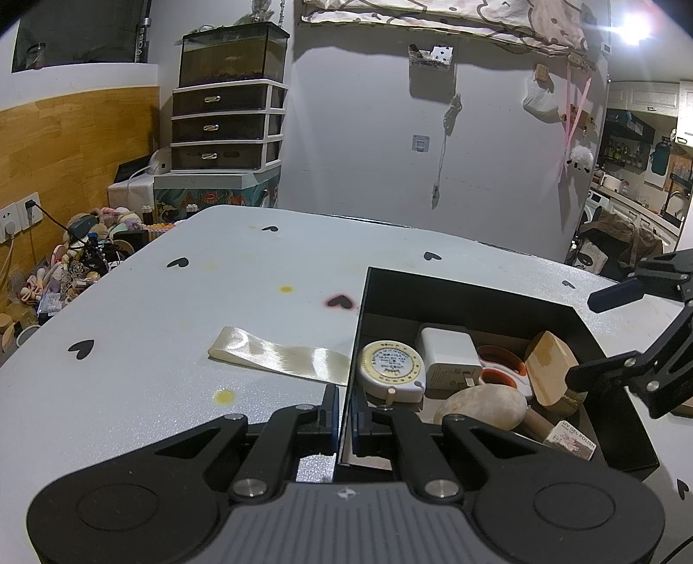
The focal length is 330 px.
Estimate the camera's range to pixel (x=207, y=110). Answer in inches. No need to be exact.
32
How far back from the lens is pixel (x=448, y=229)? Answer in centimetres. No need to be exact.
111
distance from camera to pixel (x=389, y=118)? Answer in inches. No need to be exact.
38
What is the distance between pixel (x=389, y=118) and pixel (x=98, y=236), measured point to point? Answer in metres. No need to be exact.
0.94
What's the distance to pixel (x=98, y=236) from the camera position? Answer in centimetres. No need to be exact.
67
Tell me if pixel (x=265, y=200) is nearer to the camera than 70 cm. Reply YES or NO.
NO
